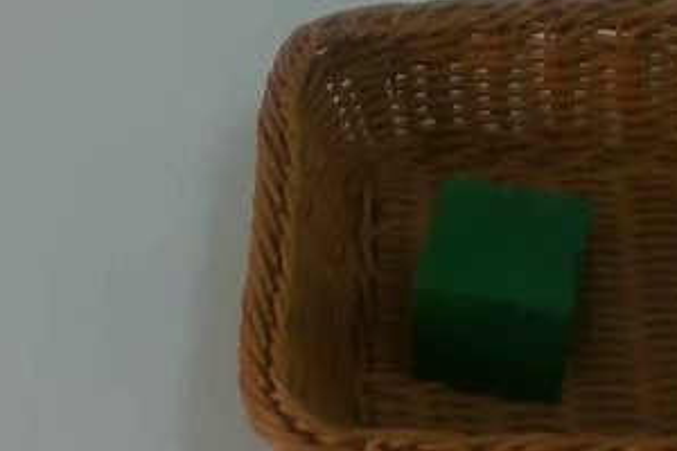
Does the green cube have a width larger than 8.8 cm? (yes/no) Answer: no
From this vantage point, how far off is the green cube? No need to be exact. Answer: The z-distance from the camera to the green cube is 42 cm.
